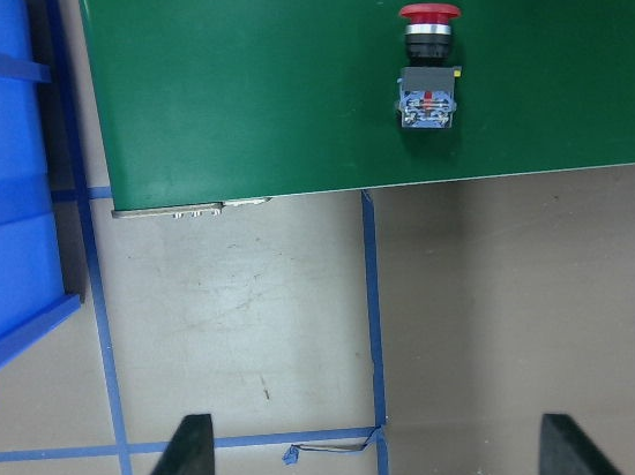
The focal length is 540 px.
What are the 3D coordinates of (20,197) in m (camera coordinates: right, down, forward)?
(-0.223, -0.030, 0.411)

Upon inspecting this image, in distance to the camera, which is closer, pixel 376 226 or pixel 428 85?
pixel 428 85

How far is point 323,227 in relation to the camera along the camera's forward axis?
0.461 metres

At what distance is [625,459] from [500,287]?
21.2cm

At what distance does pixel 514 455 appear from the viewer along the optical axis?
497mm

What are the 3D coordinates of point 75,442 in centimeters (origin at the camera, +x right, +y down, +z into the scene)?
(-22.3, 19.0, 50.6)

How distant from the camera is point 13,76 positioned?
38.6 cm

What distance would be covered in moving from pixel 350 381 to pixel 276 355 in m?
0.071

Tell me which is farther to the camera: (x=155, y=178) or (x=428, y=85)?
(x=155, y=178)

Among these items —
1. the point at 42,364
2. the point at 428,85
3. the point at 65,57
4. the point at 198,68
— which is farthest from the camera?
the point at 42,364

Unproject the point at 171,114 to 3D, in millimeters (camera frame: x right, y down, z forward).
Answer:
(-102, -86, 377)

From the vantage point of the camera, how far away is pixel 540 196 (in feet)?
1.475

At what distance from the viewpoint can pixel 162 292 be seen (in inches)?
18.73

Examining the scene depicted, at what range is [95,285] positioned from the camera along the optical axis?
476 mm

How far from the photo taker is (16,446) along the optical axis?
20.00 inches

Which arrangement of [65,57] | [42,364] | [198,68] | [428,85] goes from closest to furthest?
[428,85]
[198,68]
[65,57]
[42,364]

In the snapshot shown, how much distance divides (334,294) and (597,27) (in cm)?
28.7

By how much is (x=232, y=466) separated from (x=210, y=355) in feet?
0.365

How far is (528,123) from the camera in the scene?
370 mm

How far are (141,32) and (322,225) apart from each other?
0.201 m

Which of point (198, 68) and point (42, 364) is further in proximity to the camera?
point (42, 364)

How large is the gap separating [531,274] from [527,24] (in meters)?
0.212

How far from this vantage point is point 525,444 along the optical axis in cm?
49.5
